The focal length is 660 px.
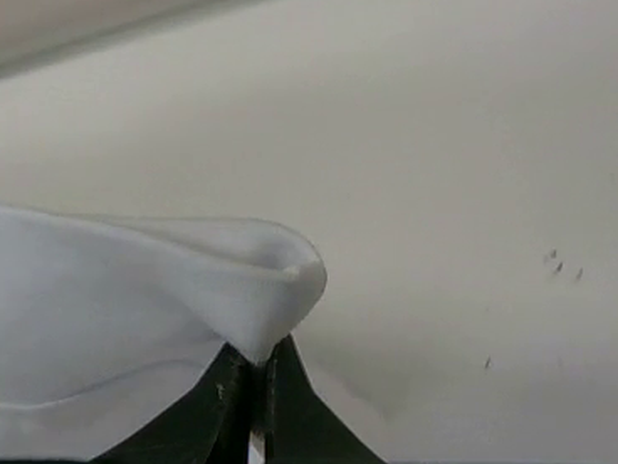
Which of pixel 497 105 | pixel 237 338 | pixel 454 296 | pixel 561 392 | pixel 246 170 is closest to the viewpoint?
pixel 237 338

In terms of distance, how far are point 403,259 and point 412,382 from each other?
9.0cm

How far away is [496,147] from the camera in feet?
1.641

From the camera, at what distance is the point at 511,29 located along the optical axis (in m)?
0.530

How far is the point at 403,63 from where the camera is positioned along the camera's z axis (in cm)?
54.8

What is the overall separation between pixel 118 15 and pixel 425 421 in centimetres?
47.8

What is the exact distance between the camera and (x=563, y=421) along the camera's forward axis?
42.4 centimetres

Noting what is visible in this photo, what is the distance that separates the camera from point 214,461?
79 millimetres

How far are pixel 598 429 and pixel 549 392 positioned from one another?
36 millimetres

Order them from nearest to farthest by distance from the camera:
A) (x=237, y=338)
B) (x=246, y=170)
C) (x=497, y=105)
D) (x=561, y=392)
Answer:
(x=237, y=338), (x=561, y=392), (x=497, y=105), (x=246, y=170)

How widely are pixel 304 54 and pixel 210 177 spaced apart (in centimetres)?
13.4

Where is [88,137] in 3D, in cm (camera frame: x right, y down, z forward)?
(-20.8, -8.9, 61.6)

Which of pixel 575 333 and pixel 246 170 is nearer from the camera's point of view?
pixel 575 333

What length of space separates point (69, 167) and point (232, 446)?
0.576m

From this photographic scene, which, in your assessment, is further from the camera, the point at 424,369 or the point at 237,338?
the point at 424,369

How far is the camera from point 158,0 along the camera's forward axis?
0.640m

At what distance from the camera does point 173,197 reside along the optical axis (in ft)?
1.859

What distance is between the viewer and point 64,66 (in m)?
0.656

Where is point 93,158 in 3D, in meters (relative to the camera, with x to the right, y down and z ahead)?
(-0.200, -0.067, 0.606)

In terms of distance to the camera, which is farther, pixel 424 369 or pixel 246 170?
pixel 246 170

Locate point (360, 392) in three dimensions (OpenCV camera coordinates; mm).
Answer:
(36, 114, 466)

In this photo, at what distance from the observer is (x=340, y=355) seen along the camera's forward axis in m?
0.480

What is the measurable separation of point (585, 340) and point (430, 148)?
18.0 cm
